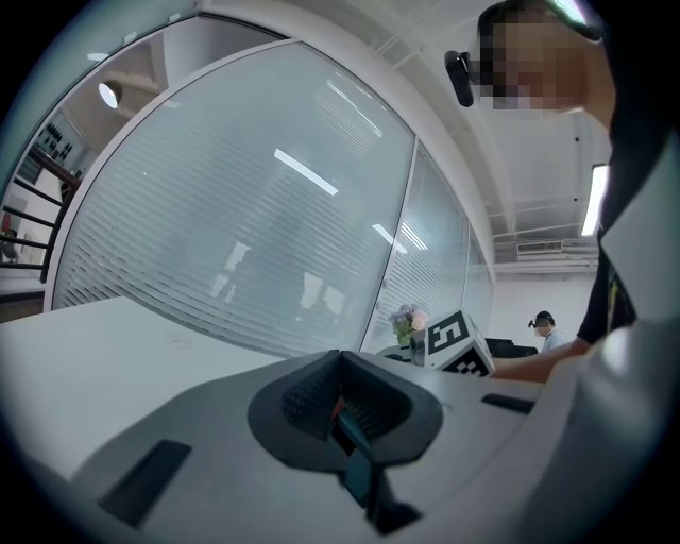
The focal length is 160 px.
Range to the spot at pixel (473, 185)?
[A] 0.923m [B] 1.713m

B

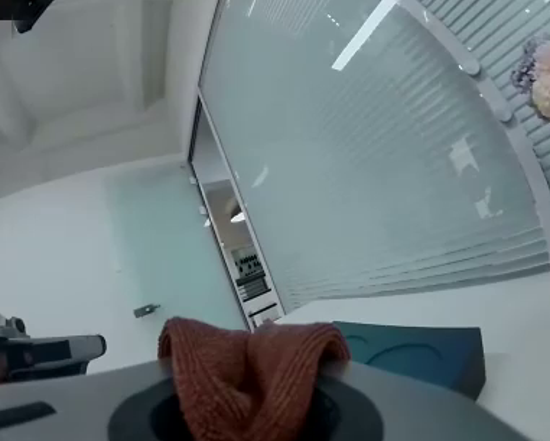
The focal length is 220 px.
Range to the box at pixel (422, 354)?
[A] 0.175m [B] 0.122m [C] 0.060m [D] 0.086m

A

